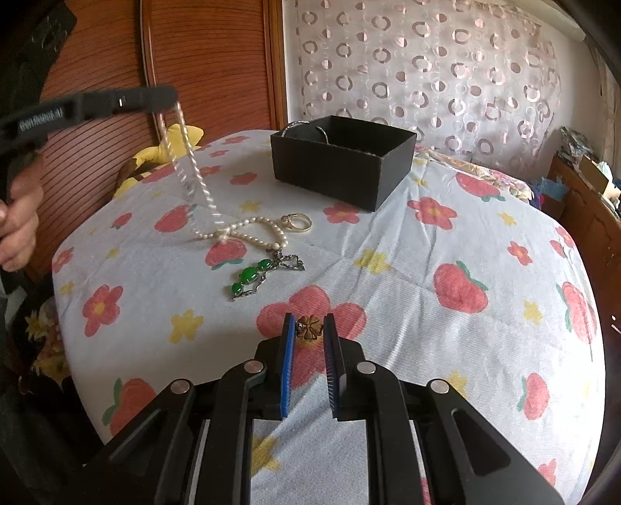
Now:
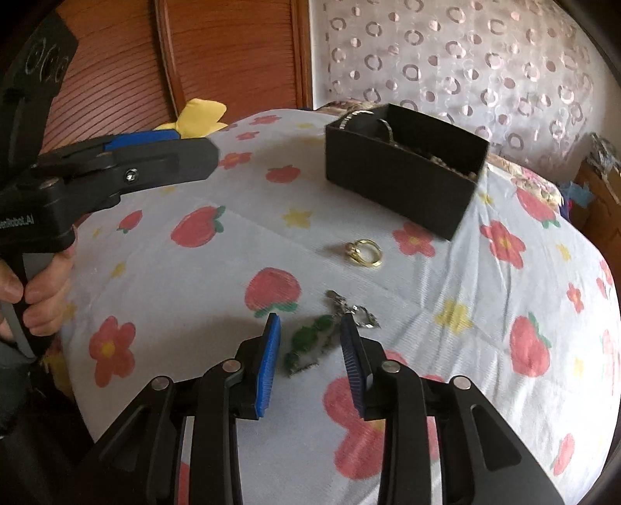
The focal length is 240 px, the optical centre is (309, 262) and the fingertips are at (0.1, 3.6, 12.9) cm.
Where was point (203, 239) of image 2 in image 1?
[178, 226]
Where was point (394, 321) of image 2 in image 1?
[317, 265]
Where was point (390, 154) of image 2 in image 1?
[316, 149]
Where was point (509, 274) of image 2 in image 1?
[435, 233]
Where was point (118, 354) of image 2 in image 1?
[107, 309]
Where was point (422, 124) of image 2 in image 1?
[354, 126]
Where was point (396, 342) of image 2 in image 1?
[318, 279]
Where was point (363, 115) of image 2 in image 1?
[303, 125]
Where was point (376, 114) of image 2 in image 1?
[315, 123]
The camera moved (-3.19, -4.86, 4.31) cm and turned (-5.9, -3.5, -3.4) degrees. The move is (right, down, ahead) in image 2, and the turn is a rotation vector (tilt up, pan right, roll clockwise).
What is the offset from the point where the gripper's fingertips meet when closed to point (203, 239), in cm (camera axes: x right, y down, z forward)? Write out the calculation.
Same point in image 1: (178, 226)
Lens distortion: too large to triangulate
Depth by eye: about 17.7 cm
Right of the camera: about -8.5 cm
Down from the camera: about -1.8 cm
Offset = (right, down, depth) - fingertips = (-8.5, -1.8, 17.7) - (0.1, 3.6, 12.9) = (-8.6, -5.4, 4.8) cm
Between the fingers? no
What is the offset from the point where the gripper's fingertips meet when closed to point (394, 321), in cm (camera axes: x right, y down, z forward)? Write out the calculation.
Same point in image 1: (317, 265)
Lens distortion: small
Without the rotation = (317, 265) rotated by (5.9, 3.5, 3.4) degrees = (332, 241)
Disparity in y = 241 - 321 = -80 px
Pixels from centre = 241 - 262 = -21 px
Depth = (focal length * move down - pixels from centre * move ahead) / disparity = (240 * (-4.86) - (-21) * 4.31) / (-80) = (-1166.4 - (-90.51)) / (-80) = -1075.89 / (-80) = 13.4 cm
Right of the camera: about 5.1 cm
Down from the camera: about 3.6 cm
Offset = (right, down, depth) - fingertips = (5.1, 3.6, 13.4) - (0.1, 3.6, 12.9) = (5.0, 0.0, 0.5) cm
Between the fingers? maybe
